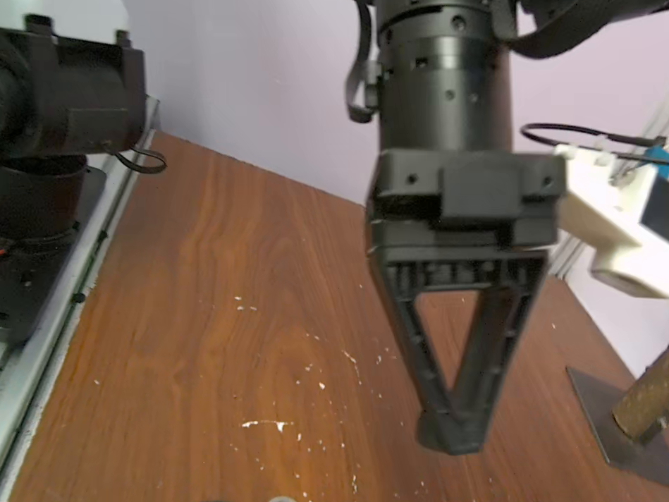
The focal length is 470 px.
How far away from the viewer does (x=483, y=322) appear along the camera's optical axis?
7.50 inches

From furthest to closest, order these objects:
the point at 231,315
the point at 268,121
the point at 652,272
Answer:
the point at 268,121, the point at 231,315, the point at 652,272

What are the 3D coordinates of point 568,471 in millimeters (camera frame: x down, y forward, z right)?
(219, 459, 248)

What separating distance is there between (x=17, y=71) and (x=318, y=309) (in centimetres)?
30.2

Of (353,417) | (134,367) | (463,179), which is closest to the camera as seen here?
(463,179)

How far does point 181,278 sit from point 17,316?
0.443 ft

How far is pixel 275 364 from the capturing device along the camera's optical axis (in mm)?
436

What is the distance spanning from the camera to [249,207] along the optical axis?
65.2 centimetres

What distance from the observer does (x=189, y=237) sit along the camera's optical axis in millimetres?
546

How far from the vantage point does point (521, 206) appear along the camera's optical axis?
6.26 inches

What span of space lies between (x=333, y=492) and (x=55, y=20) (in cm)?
33.4

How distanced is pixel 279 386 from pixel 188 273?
0.147 metres

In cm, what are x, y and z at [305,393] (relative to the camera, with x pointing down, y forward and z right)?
(11.5, 42.1, -2.1)

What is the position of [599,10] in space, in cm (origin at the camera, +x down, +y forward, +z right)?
(-8.4, 16.2, 9.9)

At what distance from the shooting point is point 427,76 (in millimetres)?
185

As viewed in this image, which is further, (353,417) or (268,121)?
(268,121)

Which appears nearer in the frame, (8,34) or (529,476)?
(8,34)

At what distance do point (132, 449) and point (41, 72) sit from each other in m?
0.219

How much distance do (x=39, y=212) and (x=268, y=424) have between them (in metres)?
0.221

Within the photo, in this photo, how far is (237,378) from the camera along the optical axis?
1.337 feet

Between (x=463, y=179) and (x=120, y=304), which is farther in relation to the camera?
(x=120, y=304)

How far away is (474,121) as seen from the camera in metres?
0.181

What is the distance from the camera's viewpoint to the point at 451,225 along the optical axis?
0.551 feet
